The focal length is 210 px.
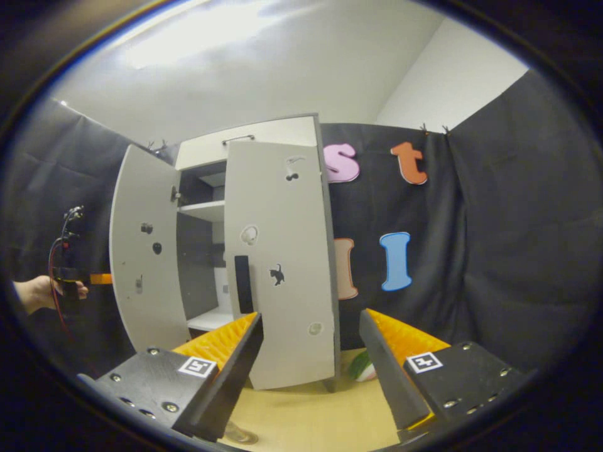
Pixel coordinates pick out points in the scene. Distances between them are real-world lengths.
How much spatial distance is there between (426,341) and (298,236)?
42.3 centimetres

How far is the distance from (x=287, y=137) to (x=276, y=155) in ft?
0.53

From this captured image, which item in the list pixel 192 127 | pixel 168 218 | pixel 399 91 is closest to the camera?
pixel 168 218

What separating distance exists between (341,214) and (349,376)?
793mm

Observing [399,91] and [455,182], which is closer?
[455,182]

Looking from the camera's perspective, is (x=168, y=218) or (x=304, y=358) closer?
(x=304, y=358)

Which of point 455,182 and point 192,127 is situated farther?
point 192,127

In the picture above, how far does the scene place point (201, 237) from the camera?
75.6cm

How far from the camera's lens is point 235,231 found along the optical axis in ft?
1.40

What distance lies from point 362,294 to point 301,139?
0.76 meters

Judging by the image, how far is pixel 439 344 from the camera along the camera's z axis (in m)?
0.07

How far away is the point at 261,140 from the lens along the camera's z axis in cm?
60.1

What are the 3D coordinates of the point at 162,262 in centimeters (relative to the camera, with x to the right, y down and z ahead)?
(-41.6, 12.1, 48.7)

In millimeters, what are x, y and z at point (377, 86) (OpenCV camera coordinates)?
(844, -1812, 1651)

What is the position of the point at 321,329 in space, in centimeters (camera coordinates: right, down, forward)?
(5.0, 30.7, 45.8)

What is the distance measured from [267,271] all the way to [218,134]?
584 millimetres

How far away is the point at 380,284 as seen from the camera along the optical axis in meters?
0.82

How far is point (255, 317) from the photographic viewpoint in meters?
0.14

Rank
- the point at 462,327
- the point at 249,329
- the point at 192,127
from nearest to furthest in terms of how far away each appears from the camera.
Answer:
the point at 249,329, the point at 462,327, the point at 192,127

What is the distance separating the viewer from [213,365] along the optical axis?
0.208 feet

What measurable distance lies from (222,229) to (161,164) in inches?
17.40

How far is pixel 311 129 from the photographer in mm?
596

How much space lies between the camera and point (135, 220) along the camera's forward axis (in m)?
0.40
